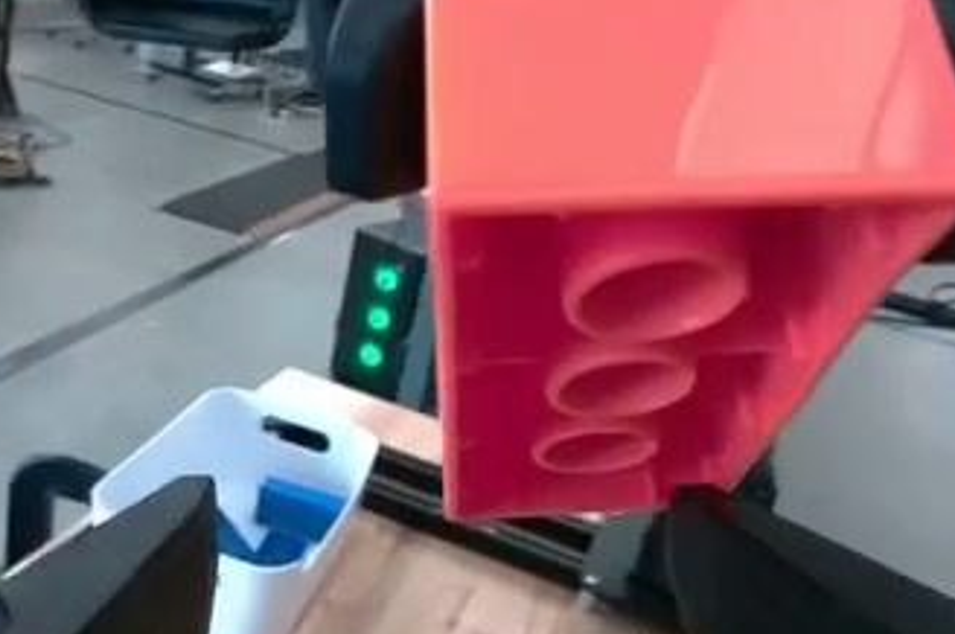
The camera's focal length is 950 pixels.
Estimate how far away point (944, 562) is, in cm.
244.5
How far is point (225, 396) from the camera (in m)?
0.72
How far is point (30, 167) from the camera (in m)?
4.34
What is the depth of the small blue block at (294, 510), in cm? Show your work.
Real size ~ 5.9 cm
Edges: (256, 499), (332, 521)
Apparent size = sqrt((332 - 256)**2 + (521 - 499)**2) = 79 px
Distance from the camera = focal length * real size / apparent size = 950 * 5.9 / 79 = 70.9 cm
